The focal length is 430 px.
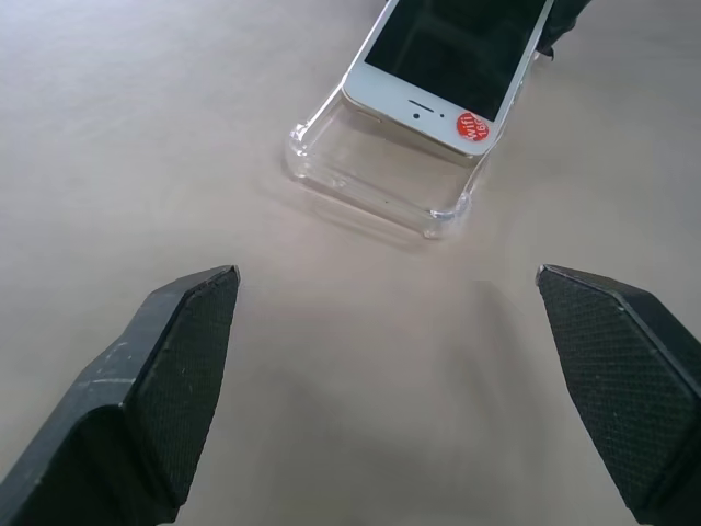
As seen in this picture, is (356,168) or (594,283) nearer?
(594,283)

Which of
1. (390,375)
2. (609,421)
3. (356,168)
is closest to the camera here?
(609,421)

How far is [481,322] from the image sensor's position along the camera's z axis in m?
0.12

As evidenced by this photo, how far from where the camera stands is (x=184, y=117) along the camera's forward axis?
14.6 centimetres

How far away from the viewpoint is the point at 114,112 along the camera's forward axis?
0.14 metres

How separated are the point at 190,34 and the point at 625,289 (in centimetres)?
17.3

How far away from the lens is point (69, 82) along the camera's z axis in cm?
14.7

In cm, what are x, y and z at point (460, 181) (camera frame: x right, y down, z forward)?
(3.8, -2.9, 14.8)

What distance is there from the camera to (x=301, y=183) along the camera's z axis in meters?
0.14

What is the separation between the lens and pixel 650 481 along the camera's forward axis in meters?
0.06

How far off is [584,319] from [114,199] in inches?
4.97

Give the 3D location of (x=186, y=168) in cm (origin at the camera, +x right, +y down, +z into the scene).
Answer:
(-5.2, -3.1, 13.6)

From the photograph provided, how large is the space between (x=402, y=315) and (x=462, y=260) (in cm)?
2.8

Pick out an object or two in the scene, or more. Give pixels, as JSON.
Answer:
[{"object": "clear plastic phone case", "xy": [378, 180]}]

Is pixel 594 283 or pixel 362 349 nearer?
pixel 594 283

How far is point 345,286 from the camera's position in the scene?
0.12 m

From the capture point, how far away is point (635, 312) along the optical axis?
7.0cm

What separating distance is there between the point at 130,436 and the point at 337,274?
0.08 metres
